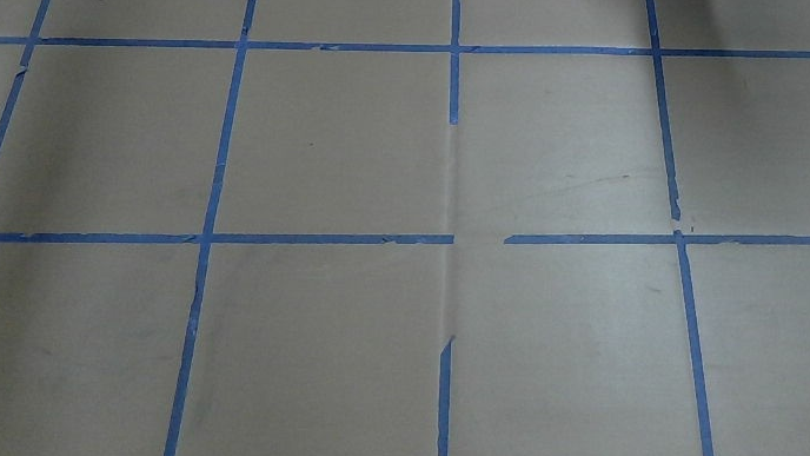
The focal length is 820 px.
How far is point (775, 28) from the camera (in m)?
1.003
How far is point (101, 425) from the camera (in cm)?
74.7
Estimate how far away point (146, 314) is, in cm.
80.0
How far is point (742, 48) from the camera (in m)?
0.989
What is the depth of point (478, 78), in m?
0.948
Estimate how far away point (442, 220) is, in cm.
86.0
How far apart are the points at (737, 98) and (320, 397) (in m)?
0.555
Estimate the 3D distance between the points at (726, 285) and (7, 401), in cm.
69.4
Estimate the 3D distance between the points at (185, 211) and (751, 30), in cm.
68.1
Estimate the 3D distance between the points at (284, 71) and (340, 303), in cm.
28.6
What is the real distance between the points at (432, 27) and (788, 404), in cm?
56.4
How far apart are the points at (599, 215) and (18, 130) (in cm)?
63.9
